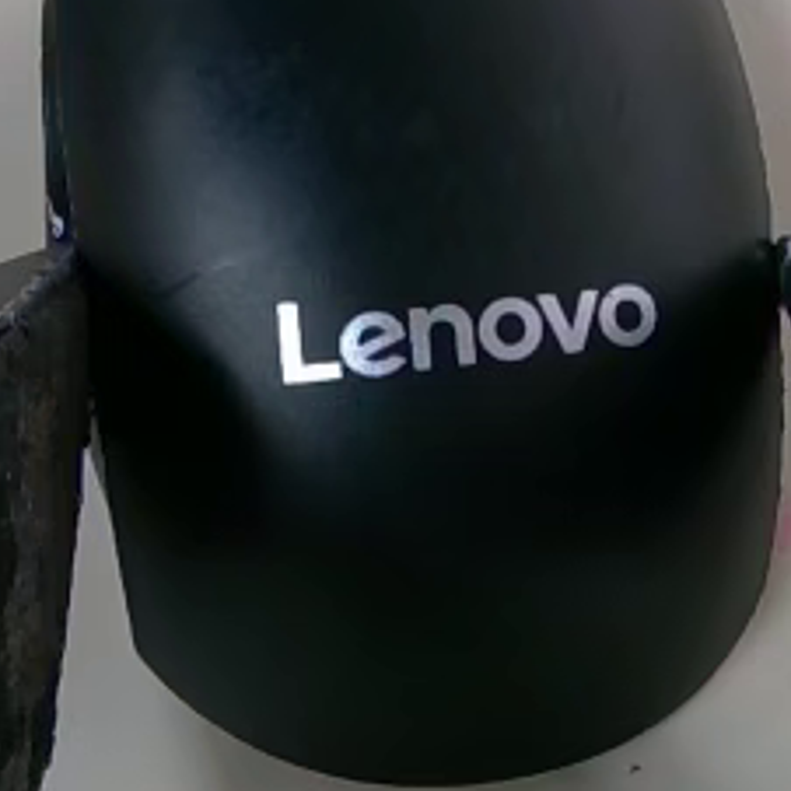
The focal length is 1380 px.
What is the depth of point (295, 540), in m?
0.090
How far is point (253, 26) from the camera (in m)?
0.102
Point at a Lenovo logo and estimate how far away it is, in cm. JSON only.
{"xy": [435, 334], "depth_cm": 9.0}
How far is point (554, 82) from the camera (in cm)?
9.9
